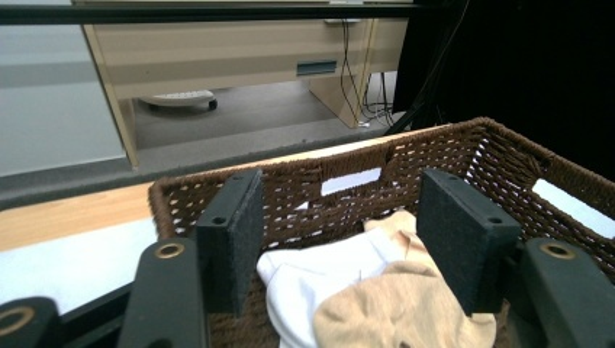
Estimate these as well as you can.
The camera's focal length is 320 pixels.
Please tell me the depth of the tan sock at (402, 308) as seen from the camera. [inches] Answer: 10.3 inches from the camera.
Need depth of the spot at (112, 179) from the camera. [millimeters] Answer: About 1303 millimeters.
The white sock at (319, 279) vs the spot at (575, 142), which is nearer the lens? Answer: The white sock at (319, 279) sits closer.
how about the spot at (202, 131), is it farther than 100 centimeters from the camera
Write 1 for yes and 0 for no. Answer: 1
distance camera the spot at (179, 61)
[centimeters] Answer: 128.3 centimeters or so.
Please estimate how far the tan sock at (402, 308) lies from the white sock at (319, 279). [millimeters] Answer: About 73 millimeters apart.
